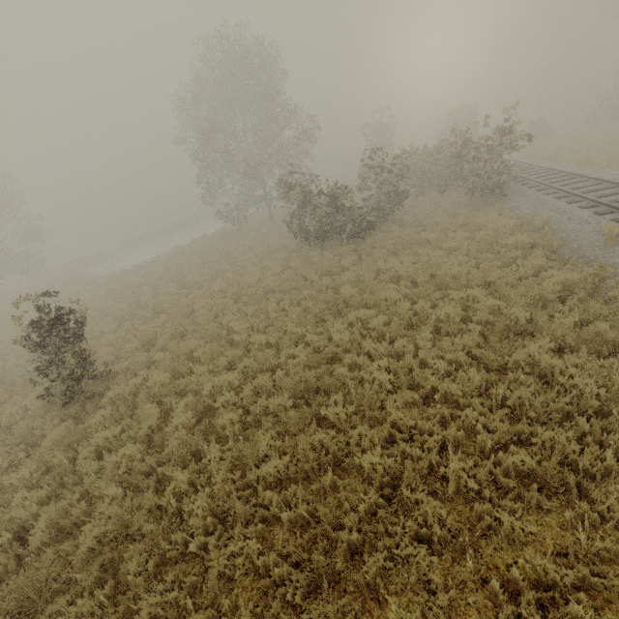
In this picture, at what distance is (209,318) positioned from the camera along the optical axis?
12547 millimetres

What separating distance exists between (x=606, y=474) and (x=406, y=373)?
3.38m

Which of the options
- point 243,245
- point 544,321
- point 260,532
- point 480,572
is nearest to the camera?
point 480,572

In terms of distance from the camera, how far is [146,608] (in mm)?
3914

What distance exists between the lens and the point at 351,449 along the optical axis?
525 centimetres

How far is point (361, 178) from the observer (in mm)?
18297

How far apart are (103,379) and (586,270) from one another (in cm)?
1400

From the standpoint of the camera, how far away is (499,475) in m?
4.41

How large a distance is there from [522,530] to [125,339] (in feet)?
43.1

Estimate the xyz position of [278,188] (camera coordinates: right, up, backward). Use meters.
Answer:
(-1.76, 6.81, -17.36)

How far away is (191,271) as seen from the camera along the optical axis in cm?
2155

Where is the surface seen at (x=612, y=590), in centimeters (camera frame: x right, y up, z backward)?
(326, -302, -333)

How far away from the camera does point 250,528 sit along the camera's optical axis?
182 inches

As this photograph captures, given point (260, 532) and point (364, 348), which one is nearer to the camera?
point (260, 532)

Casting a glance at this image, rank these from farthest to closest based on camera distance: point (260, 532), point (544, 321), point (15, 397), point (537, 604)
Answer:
point (15, 397)
point (544, 321)
point (260, 532)
point (537, 604)

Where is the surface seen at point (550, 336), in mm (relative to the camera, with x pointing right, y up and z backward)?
(5016, -553, -6434)

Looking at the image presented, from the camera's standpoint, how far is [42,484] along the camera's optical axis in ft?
21.2

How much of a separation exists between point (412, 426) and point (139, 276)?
24313 millimetres

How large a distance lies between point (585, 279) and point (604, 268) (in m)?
0.68

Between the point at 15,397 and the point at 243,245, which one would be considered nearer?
the point at 15,397

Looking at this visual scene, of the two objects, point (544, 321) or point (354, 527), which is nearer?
point (354, 527)
